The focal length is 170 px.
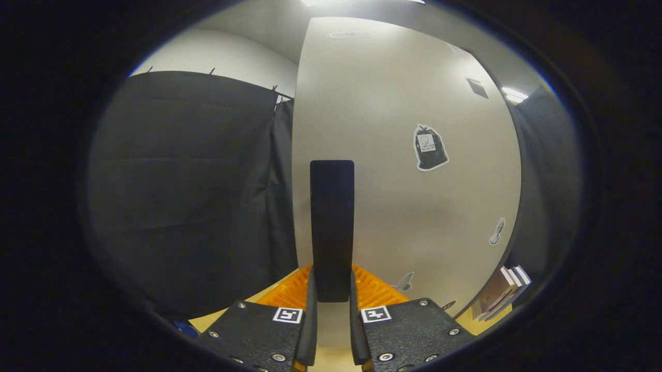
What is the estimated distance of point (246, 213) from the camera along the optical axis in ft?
3.04

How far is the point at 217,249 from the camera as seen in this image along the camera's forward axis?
29.96 inches

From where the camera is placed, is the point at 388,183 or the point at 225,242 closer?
the point at 388,183

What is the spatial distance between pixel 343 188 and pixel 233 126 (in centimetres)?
108.6

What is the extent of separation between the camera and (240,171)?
2.971ft

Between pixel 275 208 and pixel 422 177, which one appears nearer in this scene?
pixel 422 177

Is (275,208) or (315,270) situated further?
(275,208)

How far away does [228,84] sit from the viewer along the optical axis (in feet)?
2.44

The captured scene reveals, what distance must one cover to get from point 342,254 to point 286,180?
978mm

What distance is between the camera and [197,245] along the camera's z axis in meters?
0.66

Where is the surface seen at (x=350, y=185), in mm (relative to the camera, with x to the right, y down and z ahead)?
(10, -6, 117)

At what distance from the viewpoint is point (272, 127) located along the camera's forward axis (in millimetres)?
1075

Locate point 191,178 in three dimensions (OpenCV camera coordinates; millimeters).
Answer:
(-777, -88, 664)

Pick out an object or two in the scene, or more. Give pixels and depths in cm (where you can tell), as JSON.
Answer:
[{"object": "black cloth wall", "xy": [186, 191]}, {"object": "tall pale grey cabinet door", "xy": [403, 155], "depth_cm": 16.0}, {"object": "tan wooden counter", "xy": [477, 326]}]

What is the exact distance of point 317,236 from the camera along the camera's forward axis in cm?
11.8

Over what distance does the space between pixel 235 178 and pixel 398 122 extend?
0.98m

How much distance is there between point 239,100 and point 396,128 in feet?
3.88

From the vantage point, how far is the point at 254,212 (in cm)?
96.8
